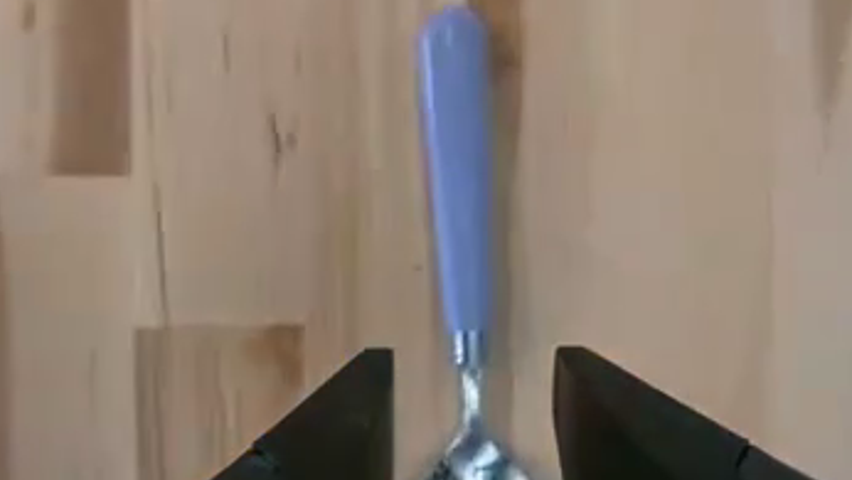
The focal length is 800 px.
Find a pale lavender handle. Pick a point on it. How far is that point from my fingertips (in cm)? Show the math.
Where the fingertips would meet: pixel (482, 387), depth ≈ 11.0 cm
Pale lavender handle: pixel (456, 52), depth ≈ 21.5 cm
Ahead = object depth − fingertip depth = 21.5 − 11.0 = 10.5 cm
Right of the fingertips ≈ 0.3 cm
Down from the fingertips ≈ -7.1 cm
Distance = √(ahead² + right² + down²) = √(10.5² + 0.3² + (-7.1)²) = 12.7 cm
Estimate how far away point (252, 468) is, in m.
0.070
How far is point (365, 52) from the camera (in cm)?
21.3
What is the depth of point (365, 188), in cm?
21.4
